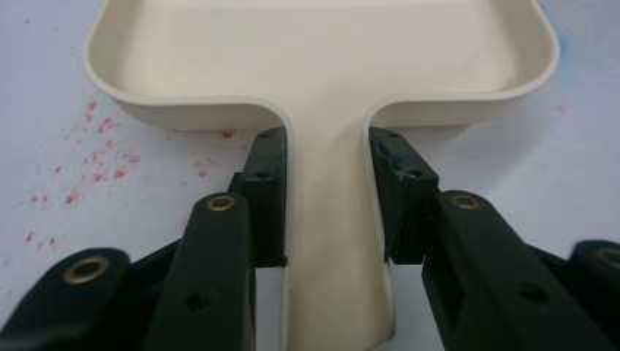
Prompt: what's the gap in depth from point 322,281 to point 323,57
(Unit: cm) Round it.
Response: 5 centimetres.

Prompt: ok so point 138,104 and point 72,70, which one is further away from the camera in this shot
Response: Point 72,70.

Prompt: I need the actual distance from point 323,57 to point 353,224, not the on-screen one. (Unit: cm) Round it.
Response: 8 centimetres.

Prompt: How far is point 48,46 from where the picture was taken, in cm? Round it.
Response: 17 centimetres.

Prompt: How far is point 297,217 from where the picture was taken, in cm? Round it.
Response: 10 centimetres.

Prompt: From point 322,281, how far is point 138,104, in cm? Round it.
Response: 8 centimetres.

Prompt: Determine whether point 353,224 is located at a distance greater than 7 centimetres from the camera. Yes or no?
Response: Yes.

